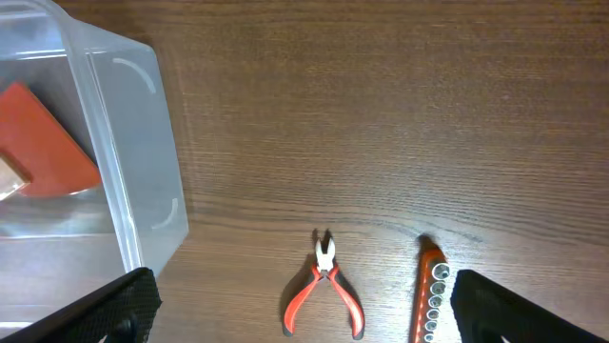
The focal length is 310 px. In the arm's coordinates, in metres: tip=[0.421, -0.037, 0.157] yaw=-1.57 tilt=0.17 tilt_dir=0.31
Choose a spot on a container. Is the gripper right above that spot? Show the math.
Container: pixel (83, 236)
Spot straight below the gripper: (313, 161)
Offset right in the picture ≈ -0.217 m
Offset up in the picture ≈ -0.081 m
Picture right, in the arm's axes = (cos(yaw), sin(yaw)) = (cos(-1.57), sin(-1.57)) = (0.001, -1.000)
Picture up, in the arm's axes = (-sin(yaw), cos(yaw)) = (1.000, 0.001)
Move = offset right × picture right + offset up × picture up = -0.217 × (0.001, -1.000) + (-0.081) × (1.000, 0.001) = (-0.081, 0.217) m
New position = tip + move = (0.421, -0.037) + (-0.081, 0.217) = (0.340, 0.180) m
Length of the move = √((-0.081)² + 0.217²) = 0.232 m
Lined up (within 0.02 m)? 0.232 ≥ 0.02, so no
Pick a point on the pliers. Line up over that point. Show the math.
Pliers: pixel (324, 268)
Spot straight below the gripper: (313, 161)
Offset right in the picture ≈ 0.013 m
Offset up in the picture ≈ -0.096 m
Picture right, in the arm's axes = (cos(yaw), sin(yaw)) = (cos(-1.57), sin(-1.57)) = (0.001, -1.000)
Picture up, in the arm's axes = (-sin(yaw), cos(yaw)) = (1.000, 0.001)
Move = offset right × picture right + offset up × picture up = 0.013 × (0.001, -1.000) + (-0.096) × (1.000, 0.001) = (-0.096, -0.013) m
New position = tip + move = (0.421, -0.037) + (-0.096, -0.013) = (0.325, -0.050) m
Length of the move = √((-0.096)² + (-0.013)²) = 0.097 m
Lined up before moving (within 0.02 m)? 0.097 ≥ 0.02, so no
